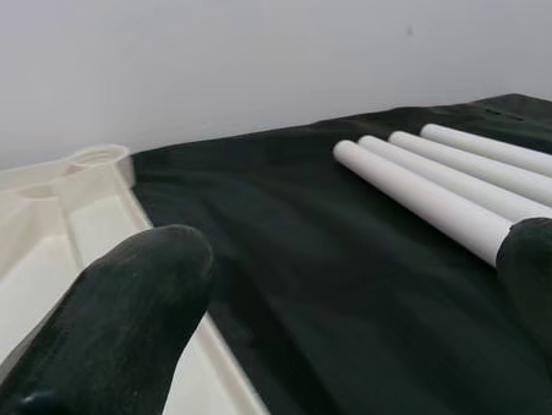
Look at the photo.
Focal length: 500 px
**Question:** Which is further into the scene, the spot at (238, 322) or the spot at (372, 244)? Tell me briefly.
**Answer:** The spot at (372, 244) is farther.

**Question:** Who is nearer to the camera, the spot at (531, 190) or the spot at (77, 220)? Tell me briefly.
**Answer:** That's the spot at (531, 190).

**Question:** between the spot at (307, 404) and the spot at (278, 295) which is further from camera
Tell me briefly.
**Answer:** Looks like the spot at (278, 295).

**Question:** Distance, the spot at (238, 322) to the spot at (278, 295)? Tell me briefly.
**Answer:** It's about 0.034 m.

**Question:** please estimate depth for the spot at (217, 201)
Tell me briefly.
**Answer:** Roughly 0.468 m.

